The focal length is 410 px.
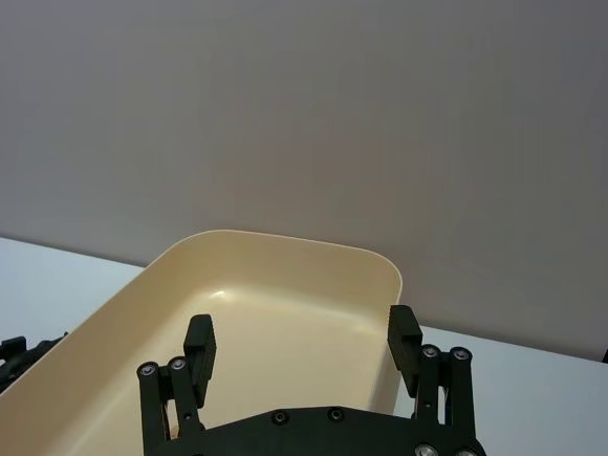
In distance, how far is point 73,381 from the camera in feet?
1.138

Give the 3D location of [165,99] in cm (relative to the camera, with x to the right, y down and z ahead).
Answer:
(-13.8, -12.8, 40.6)

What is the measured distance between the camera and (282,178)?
16.00 inches

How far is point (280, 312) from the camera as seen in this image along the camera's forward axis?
17.88 inches

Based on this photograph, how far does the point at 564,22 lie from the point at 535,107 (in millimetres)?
55

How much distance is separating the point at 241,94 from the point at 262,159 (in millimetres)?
64

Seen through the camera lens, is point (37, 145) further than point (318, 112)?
Yes

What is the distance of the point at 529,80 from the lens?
0.948 ft

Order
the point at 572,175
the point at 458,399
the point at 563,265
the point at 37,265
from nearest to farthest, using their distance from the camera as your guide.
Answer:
the point at 458,399
the point at 572,175
the point at 563,265
the point at 37,265

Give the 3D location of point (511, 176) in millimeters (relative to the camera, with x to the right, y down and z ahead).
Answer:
(163, -40, 328)

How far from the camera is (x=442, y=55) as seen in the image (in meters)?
0.300

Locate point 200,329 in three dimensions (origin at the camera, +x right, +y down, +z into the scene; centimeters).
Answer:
(-4.1, 4.0, 16.2)

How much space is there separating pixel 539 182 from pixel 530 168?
0.046 ft

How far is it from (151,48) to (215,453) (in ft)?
1.235

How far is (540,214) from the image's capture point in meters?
0.335

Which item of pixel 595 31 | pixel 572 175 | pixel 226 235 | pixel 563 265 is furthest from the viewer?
pixel 226 235

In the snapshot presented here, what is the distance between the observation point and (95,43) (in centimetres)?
40.0

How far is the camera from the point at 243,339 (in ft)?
1.407

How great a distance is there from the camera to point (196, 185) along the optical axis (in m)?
0.452

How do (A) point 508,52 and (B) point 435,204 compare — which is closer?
(A) point 508,52

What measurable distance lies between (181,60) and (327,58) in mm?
141

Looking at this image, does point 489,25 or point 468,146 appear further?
point 468,146

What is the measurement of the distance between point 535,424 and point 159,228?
439mm
